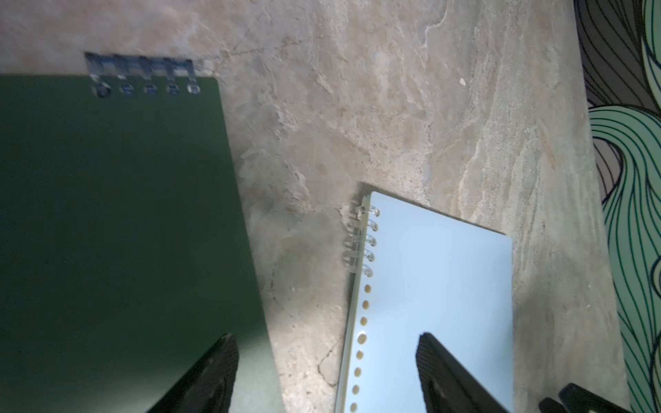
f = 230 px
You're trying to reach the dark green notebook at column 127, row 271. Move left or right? Left.
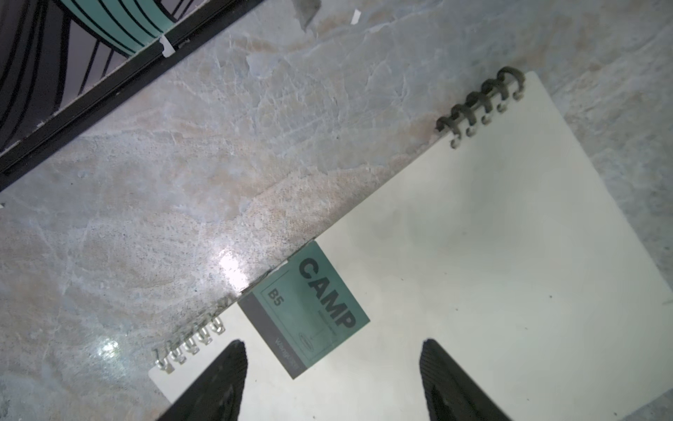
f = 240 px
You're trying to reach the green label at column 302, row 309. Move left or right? Left.
